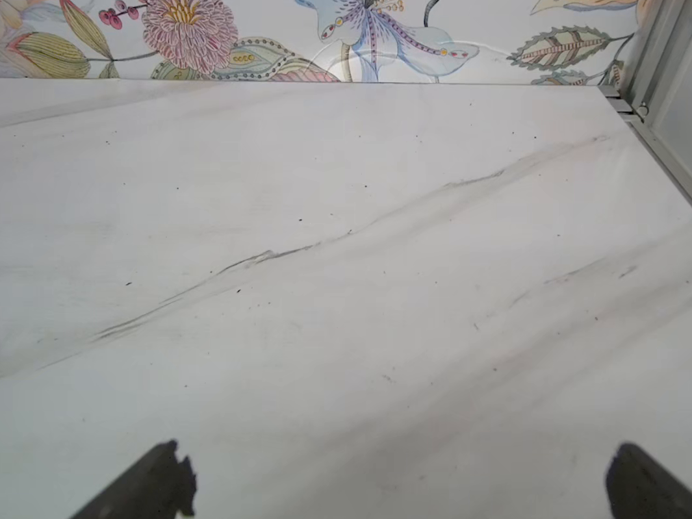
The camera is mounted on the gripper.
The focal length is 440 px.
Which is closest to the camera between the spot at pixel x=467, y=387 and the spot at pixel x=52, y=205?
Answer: The spot at pixel x=467, y=387 sits closer.
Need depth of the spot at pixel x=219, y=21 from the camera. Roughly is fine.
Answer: Its depth is about 43 cm.
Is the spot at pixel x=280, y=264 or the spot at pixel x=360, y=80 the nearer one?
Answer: Going with the spot at pixel x=280, y=264.
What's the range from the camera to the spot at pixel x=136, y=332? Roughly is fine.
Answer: The camera is 24 cm from the spot at pixel x=136, y=332.
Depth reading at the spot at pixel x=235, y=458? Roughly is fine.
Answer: Looks like 19 cm.
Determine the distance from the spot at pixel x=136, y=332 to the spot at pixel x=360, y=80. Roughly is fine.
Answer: Approximately 33 cm.
